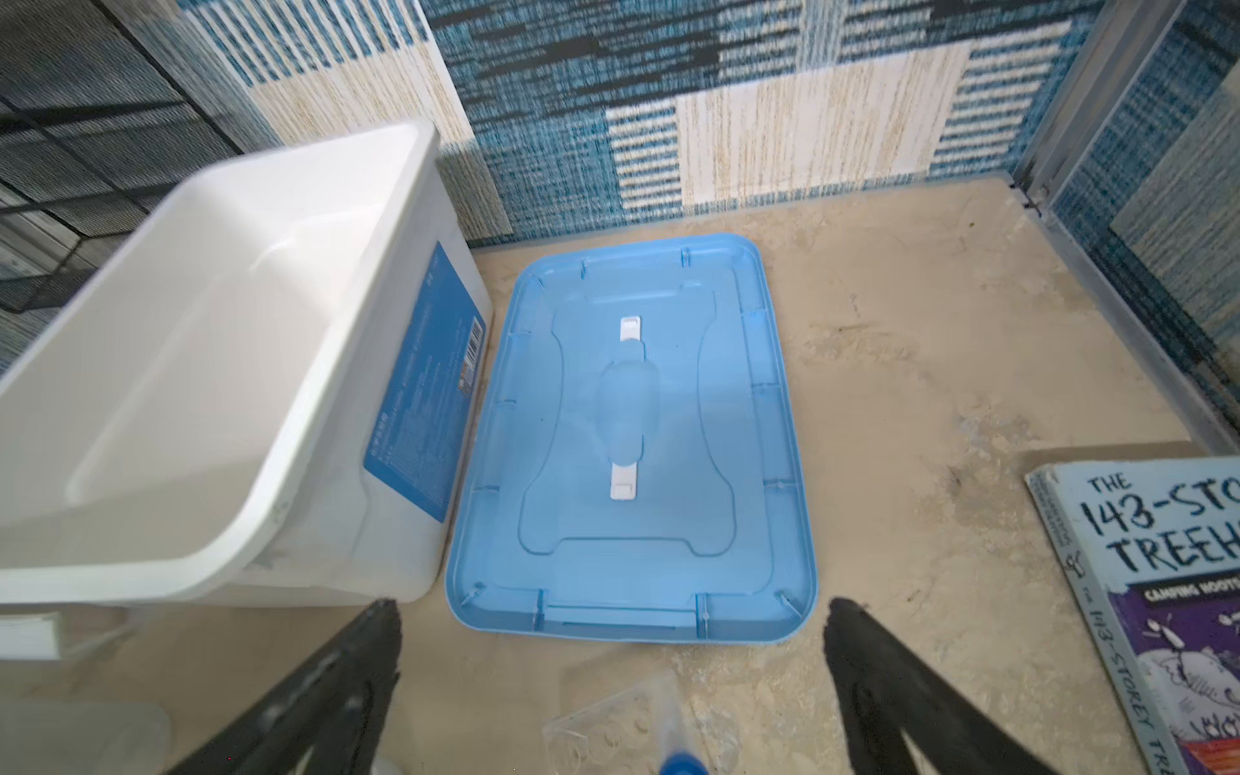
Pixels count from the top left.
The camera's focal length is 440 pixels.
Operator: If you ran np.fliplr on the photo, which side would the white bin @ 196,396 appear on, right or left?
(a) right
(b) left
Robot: (a)
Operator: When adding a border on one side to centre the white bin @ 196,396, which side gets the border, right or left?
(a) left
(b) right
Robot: (a)
